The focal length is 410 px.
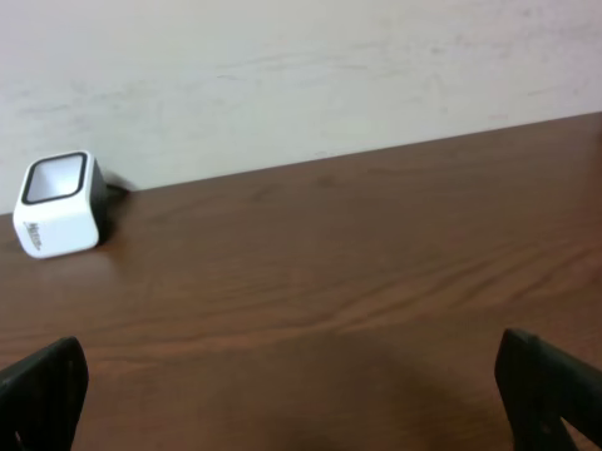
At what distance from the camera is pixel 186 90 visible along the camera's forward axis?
0.533m

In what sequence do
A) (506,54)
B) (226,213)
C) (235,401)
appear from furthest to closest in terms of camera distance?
(506,54), (226,213), (235,401)

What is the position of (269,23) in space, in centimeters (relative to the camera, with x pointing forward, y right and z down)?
(50.5, -4.1, -25.4)

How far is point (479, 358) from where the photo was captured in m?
0.281

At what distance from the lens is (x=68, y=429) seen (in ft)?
0.279

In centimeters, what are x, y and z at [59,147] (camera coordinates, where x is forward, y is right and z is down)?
(54.9, -33.7, -10.9)

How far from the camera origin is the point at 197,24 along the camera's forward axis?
1.624ft

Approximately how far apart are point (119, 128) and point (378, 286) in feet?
1.357

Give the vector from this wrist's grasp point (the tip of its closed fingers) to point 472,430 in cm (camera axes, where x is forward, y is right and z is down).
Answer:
(14.5, 10.4, 8.5)

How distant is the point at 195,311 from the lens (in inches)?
13.95

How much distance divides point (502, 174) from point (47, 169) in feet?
1.814

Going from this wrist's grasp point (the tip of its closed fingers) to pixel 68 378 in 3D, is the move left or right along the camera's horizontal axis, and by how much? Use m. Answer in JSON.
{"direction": "left", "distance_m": 0.046}

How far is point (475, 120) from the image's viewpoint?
61.1 cm

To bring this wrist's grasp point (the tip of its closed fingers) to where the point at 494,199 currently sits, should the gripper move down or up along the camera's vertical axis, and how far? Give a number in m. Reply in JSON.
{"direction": "up", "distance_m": 0.063}

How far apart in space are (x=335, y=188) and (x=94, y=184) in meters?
0.296

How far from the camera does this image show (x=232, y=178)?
58.6 cm

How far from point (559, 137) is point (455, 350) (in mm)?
433

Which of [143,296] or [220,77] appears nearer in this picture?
[143,296]

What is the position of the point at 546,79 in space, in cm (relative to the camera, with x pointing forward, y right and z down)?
(59.4, 35.1, -21.0)

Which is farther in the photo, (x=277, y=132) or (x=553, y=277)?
(x=277, y=132)

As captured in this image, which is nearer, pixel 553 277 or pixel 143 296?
pixel 553 277

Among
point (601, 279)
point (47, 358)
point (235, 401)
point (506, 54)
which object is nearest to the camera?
point (47, 358)

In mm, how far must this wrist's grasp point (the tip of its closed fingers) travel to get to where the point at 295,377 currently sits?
204

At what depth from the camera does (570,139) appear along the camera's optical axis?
0.563 m

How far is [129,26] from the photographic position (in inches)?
19.14

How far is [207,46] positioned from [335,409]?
17.60 inches

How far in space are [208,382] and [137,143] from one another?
15.38 inches
